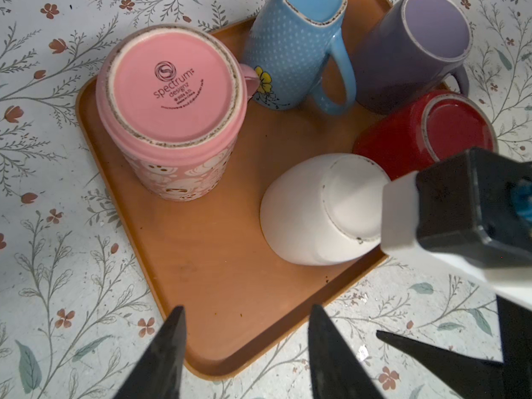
Which way along the image's horizontal axis does the purple mug @ x=414, y=49 need to go to meet the blue mug @ x=295, y=35? Reply with left or right.
Left.
With respect to the camera, is the pink mug @ x=176, y=88 moved farther or closer when it's brought to the purple mug @ x=414, y=49?
Farther.
Which horizontal direction in the frame leads the white mug @ x=321, y=205 to the pink mug @ x=176, y=88?
Left.
To move away from the purple mug @ x=414, y=49, should the gripper go up or down in the image?
Down.
Does sliding the tray @ x=213, y=269 across to the pink mug @ x=176, y=88 bring it closer to the camera or take it farther from the camera?
Closer.
